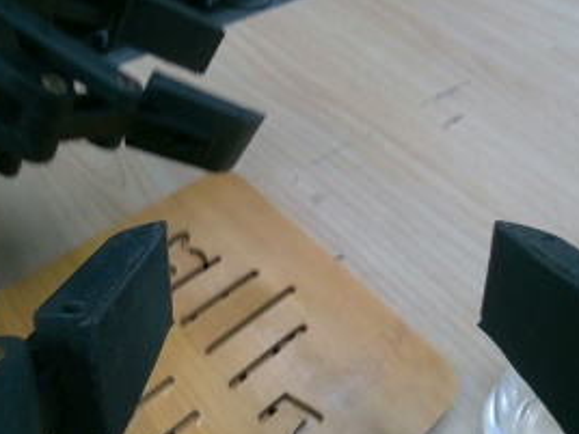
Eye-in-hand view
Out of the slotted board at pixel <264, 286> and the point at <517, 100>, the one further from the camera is the point at <517, 100>.
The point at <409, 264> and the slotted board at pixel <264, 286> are 3 inches apart.
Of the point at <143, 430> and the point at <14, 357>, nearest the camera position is the point at <14, 357>.
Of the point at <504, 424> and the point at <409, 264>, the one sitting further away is the point at <409, 264>.
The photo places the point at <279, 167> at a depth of 10 inches.
